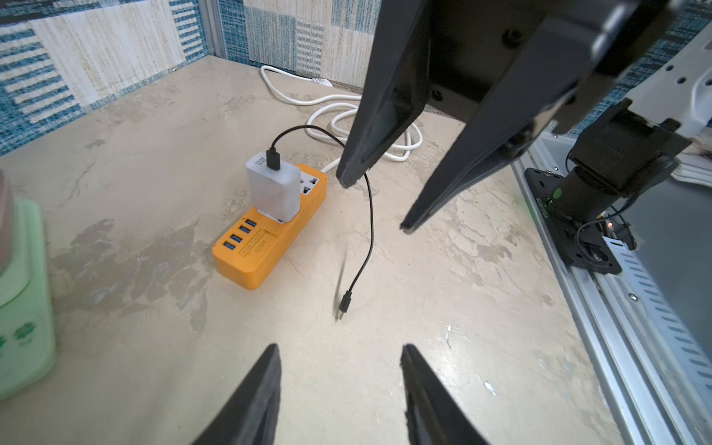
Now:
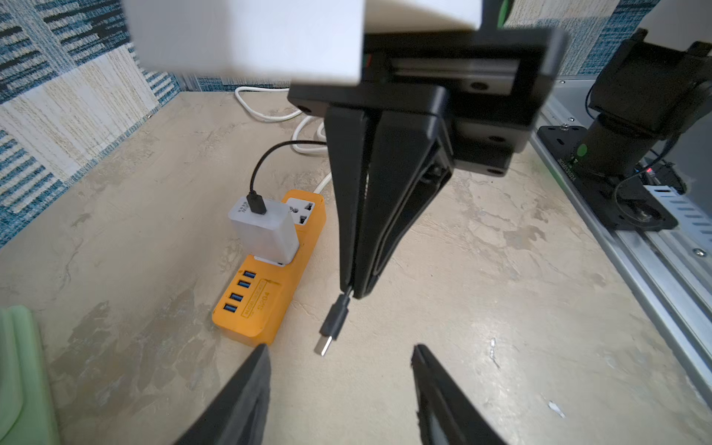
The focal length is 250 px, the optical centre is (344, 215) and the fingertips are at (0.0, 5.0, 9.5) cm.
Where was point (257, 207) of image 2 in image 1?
[273, 163]
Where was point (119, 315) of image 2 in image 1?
[121, 233]
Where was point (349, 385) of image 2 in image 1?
[321, 334]
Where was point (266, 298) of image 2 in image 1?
[263, 245]
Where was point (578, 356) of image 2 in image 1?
[517, 353]
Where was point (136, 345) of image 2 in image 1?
[134, 261]
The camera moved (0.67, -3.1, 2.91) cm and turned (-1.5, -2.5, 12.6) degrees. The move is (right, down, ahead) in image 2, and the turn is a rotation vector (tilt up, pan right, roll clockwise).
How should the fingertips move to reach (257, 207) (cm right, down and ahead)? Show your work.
Same point in image 1: (273, 163)
Lens distortion: small, but non-square pixels can throw off triangulation
Estimated depth: about 20.7 cm
Right of the camera = (x - centre x) * depth / focal length = (257 - 344) * 20.7 / 250 = -7.2 cm
Down from the camera = (y - centre y) * depth / focal length = (207 - 215) * 20.7 / 250 = -0.7 cm
From the fingertips = (right, down, depth) - fingertips = (-7.2, -0.7, 20.7) - (0.0, 5.0, 9.5) = (-7.2, -5.7, 11.2) cm
Between the fingers? no
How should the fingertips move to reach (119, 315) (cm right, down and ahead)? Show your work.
Same point in image 1: (121, 233)
Lens distortion: small, but non-square pixels can throw off triangulation
Estimated depth: about 24.3 cm
Right of the camera: about -21.9 cm
Down from the camera: about 9.1 cm
From the fingertips = (right, down, depth) - fingertips = (-21.9, 9.1, 24.3) - (0.0, 5.0, 9.5) = (-21.9, 4.1, 14.8) cm
Between the fingers? no
